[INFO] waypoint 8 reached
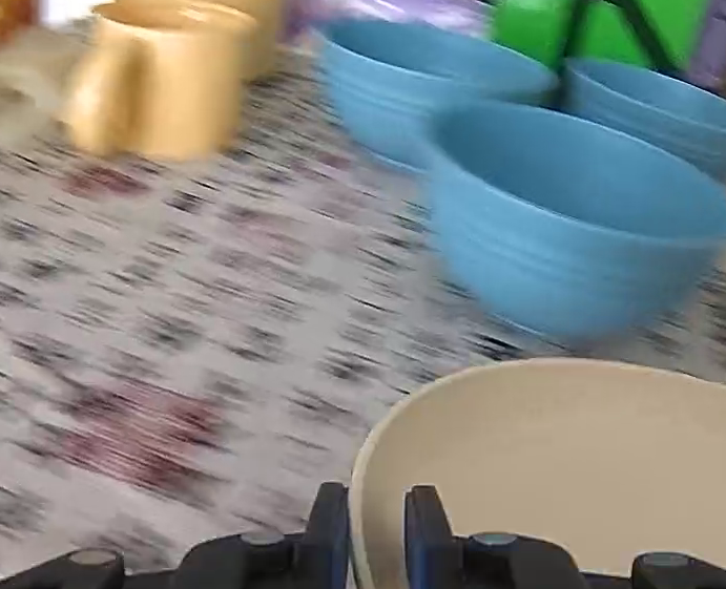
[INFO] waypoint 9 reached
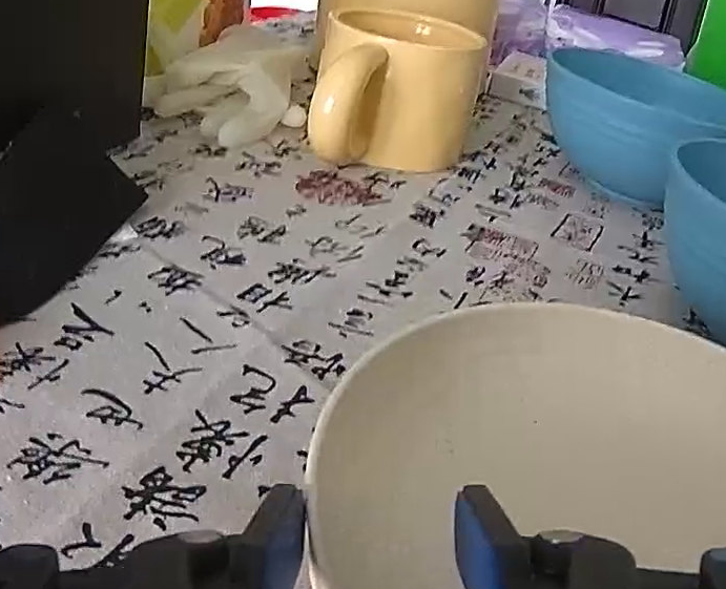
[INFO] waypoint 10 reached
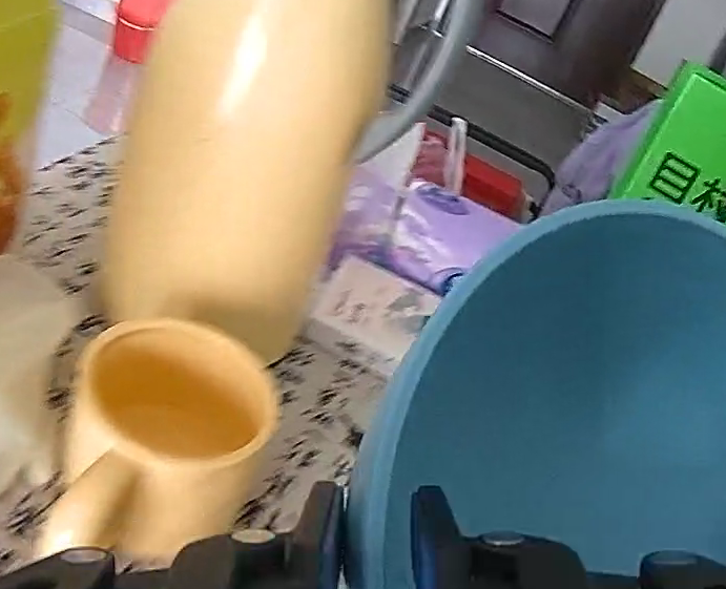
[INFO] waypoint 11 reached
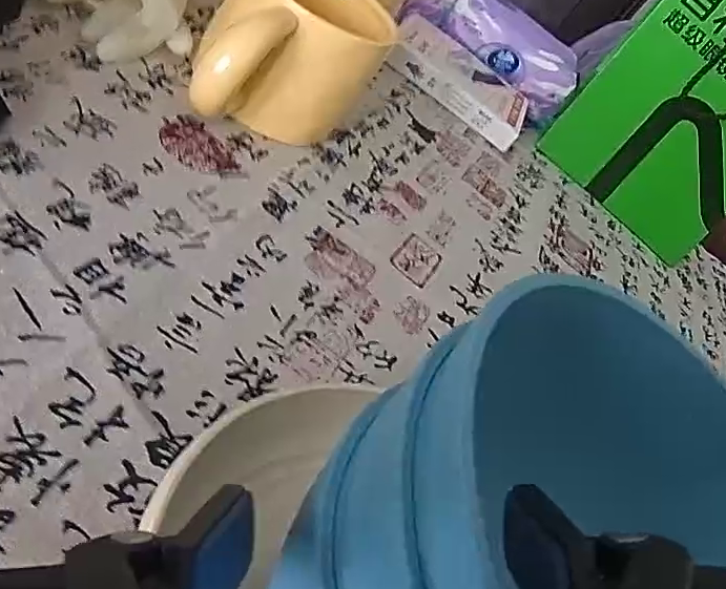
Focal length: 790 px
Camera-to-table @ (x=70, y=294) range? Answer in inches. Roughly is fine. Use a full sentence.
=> The table @ (x=70, y=294) sits 11 inches from the camera.
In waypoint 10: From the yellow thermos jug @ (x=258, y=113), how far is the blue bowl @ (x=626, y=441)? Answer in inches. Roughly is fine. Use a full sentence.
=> The direct distance between the yellow thermos jug @ (x=258, y=113) and the blue bowl @ (x=626, y=441) works out to 10 inches.
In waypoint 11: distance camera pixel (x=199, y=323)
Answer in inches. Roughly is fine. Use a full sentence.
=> The estimated depth of pixel (x=199, y=323) from the camera is 12 inches.
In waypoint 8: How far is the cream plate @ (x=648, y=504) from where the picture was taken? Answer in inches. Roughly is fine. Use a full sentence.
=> The distance between the lens and the cream plate @ (x=648, y=504) is 8 inches.
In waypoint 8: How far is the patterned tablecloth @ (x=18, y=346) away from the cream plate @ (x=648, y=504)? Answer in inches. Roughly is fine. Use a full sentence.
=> Measured in 3D, the distance from the patterned tablecloth @ (x=18, y=346) to the cream plate @ (x=648, y=504) is 9 inches.
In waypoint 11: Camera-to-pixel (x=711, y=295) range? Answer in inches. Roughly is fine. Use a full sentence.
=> From the look of it, pixel (x=711, y=295) is 28 inches from the camera.
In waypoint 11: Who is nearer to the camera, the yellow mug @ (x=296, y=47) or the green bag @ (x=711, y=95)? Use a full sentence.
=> Weighing the yellow mug @ (x=296, y=47) against the green bag @ (x=711, y=95) for camera distance, the nearer is the yellow mug.
